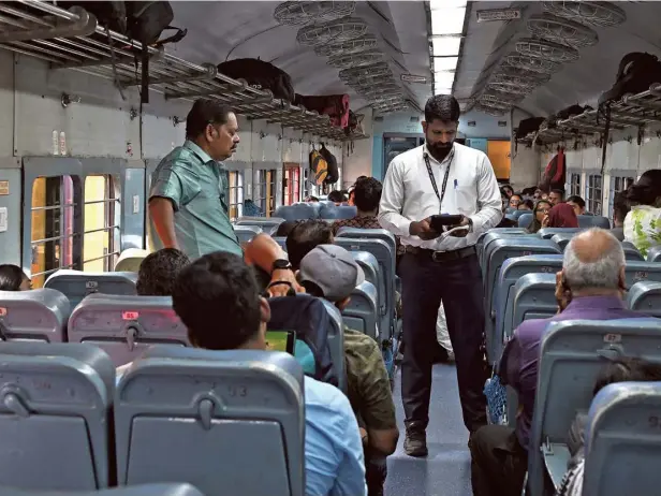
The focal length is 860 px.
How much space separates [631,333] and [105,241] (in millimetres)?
6697

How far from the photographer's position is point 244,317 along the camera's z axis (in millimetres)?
2466

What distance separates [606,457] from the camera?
2.14 meters

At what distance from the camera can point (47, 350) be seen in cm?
241

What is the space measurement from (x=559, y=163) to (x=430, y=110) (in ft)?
56.2

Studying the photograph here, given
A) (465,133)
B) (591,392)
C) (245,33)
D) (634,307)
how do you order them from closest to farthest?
(591,392) → (634,307) → (245,33) → (465,133)

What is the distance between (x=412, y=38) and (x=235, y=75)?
9.59 feet

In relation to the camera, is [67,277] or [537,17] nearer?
[67,277]

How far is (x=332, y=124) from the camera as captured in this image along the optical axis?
63.5 feet

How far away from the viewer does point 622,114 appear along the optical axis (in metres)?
13.0

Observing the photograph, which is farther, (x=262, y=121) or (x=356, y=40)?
(x=262, y=121)

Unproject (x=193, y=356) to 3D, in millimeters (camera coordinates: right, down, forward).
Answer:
(-345, 276, 2223)

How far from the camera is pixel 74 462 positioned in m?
2.36

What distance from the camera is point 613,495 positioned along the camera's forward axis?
217 cm

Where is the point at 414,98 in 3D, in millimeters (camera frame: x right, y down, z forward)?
(2358, -4189, 24079)

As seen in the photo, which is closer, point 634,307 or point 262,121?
point 634,307

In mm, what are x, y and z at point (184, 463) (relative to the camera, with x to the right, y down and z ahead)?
(-377, 557, 2271)

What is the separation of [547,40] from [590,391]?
981cm

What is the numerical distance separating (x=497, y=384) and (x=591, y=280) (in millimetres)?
1283

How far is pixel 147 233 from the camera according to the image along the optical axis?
9700mm

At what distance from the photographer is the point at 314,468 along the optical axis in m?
2.51

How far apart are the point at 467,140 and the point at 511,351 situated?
24.9 m

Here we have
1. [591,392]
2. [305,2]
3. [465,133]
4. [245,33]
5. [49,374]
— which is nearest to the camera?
[49,374]
